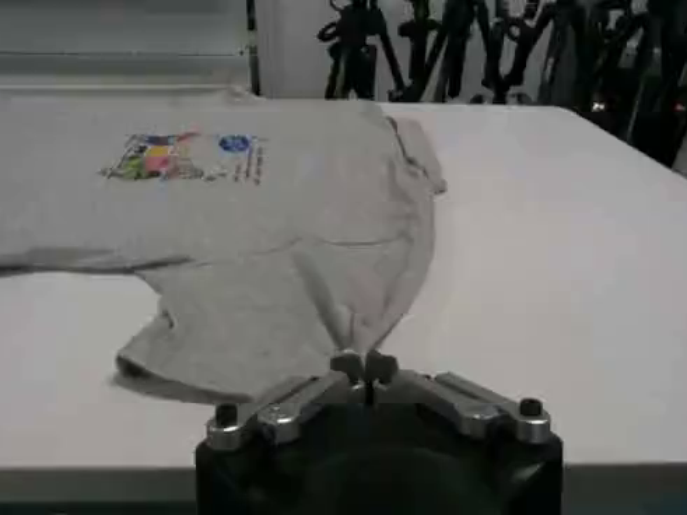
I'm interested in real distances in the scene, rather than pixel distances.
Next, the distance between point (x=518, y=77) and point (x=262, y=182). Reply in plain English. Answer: The Euclidean distance from point (x=518, y=77) to point (x=262, y=182) measures 47.4 inches.
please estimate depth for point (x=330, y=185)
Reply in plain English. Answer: Point (x=330, y=185) has a depth from the camera of 16.9 inches.
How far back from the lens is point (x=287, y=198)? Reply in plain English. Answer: The image puts point (x=287, y=198) at a depth of 15.9 inches.
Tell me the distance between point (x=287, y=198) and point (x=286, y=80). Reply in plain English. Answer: A straight line from point (x=287, y=198) to point (x=286, y=80) would be 47.7 inches long.
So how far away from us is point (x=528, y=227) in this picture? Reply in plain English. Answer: From the lens, point (x=528, y=227) is about 14.4 inches away.
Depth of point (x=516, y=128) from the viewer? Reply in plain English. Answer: From where the picture was taken, point (x=516, y=128) is about 23.6 inches away.
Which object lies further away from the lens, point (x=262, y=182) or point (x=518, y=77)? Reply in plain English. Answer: In terms of distance to the camera, between point (x=262, y=182) and point (x=518, y=77) the larger belongs to point (x=518, y=77).
